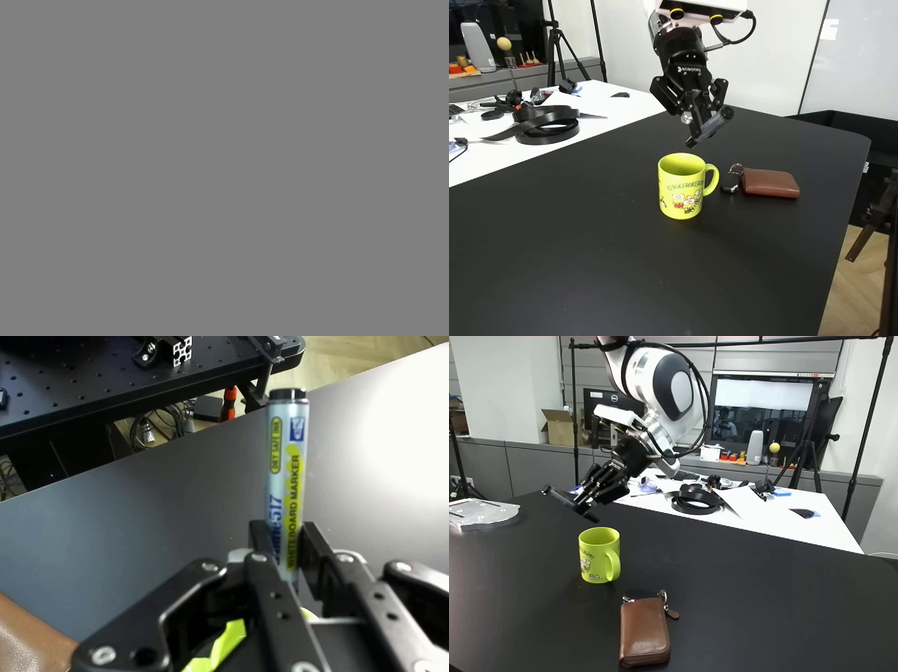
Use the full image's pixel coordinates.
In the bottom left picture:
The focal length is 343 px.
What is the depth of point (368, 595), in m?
0.098
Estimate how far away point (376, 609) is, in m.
0.092
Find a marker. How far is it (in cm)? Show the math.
Pixel: (289, 476)
Edges: (266, 484), (304, 486)
Apparent span = sqrt((304 - 266)^2 + (486 - 484)^2) = 38 px
Physical span ≈ 1.7 cm
Distance from the camera = focal length * physical span / apparent span = 343 * 1.7 / 38 = 15.3 cm
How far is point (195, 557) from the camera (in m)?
0.342
